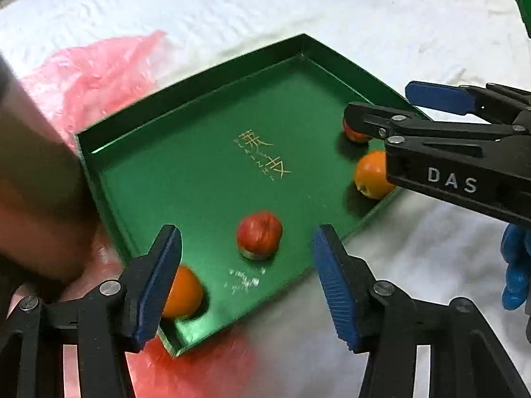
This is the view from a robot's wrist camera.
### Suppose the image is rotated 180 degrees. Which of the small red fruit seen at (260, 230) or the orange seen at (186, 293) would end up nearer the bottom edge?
the small red fruit

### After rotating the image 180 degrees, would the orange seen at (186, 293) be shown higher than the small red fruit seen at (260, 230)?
yes

